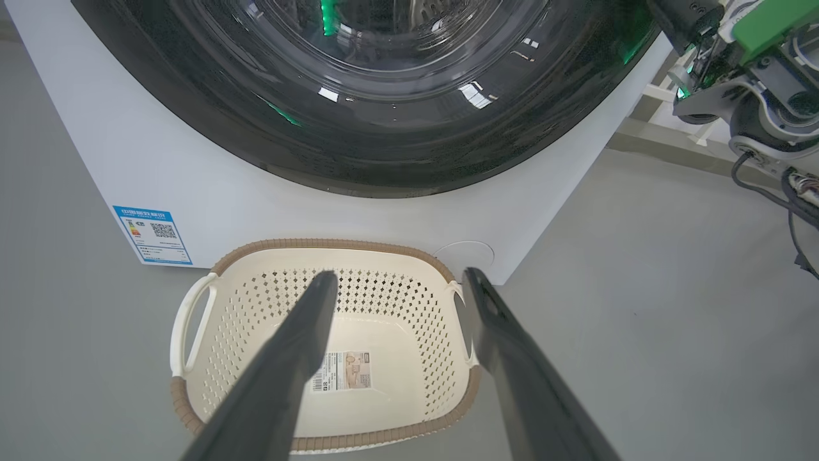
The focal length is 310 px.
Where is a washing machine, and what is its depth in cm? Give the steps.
Location: (402, 122)
Opposite edges: (73, 142), (605, 142)
Size in pixels = 605 - 73 = 532 px
Physical size ≈ 56.8 cm
Depth = focal length * physical size / size in pixels = 310 * 56.8 / 532 = 33.1 cm
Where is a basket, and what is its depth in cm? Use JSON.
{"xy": [402, 392], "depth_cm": 40.2}
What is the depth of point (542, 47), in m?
0.267
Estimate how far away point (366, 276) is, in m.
0.434
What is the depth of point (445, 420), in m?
0.278
